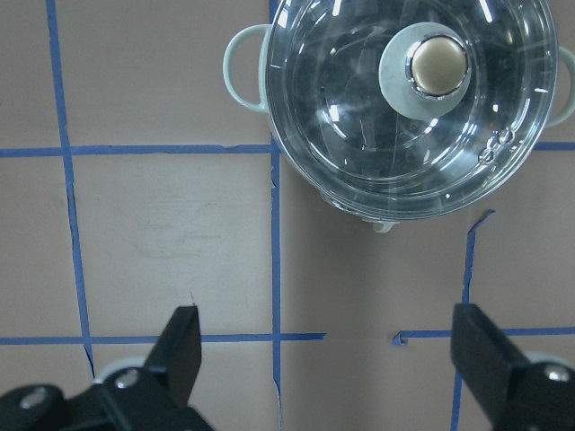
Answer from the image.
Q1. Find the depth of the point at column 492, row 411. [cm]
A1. 11.3 centimetres

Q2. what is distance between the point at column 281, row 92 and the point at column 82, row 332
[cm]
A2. 39.9 centimetres

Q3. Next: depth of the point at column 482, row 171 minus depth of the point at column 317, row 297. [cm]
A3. -16.1 centimetres

